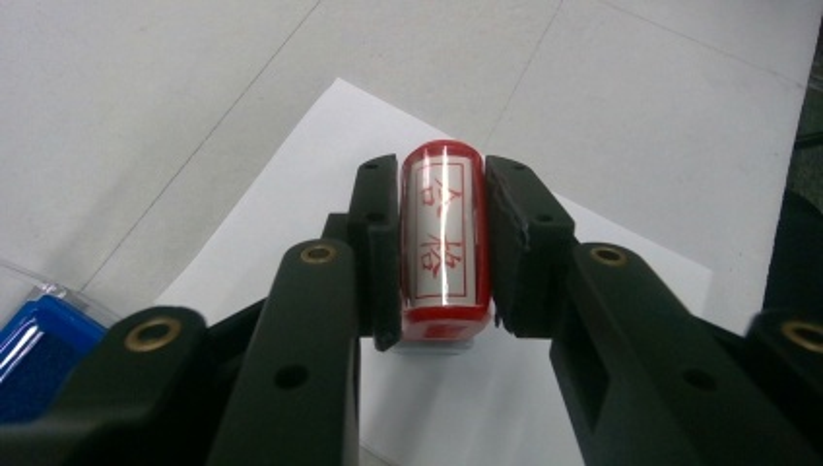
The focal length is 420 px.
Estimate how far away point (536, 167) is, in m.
0.15
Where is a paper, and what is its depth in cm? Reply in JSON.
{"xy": [466, 408], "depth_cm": 12.5}
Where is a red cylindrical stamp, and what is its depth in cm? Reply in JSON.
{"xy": [443, 195], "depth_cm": 10.5}
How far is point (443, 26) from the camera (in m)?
0.18
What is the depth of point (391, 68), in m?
0.17
